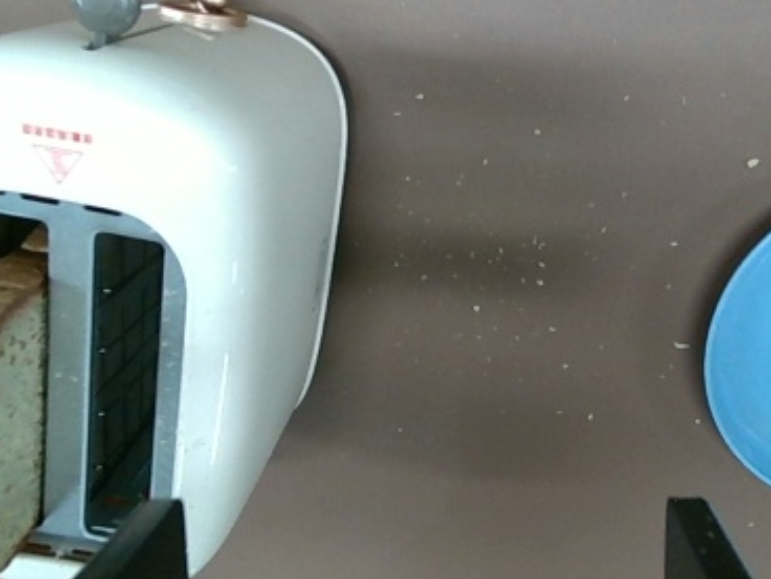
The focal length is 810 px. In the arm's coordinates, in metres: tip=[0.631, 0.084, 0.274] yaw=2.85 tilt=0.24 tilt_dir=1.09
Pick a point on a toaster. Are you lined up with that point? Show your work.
Toaster: pixel (223, 221)
Where the gripper would land: (482, 156)
Offset right in the image ~ -0.082 m
Offset up in the image ~ 0.021 m (measured parallel to the ground, though from here the point appears below the landing spot)
Image right, in the arm's axes = (cos(yaw), sin(yaw)) = (cos(2.85), sin(2.85)) = (-0.958, 0.287)
Image up, in the arm's axes = (-sin(yaw), cos(yaw)) = (-0.287, -0.958)
Move = offset right * image right + offset up * image up = -0.082 * (-0.958, 0.287) + 0.021 * (-0.287, -0.958) = (0.073, -0.044) m
New position = tip + move = (0.631, 0.084) + (0.073, -0.044) = (0.704, 0.040) m
Length of the move = sqrt(0.073**2 + (-0.044)**2) = 0.085 m
Lined up (within 0.02 m)? 0.085 >= 0.02, so no
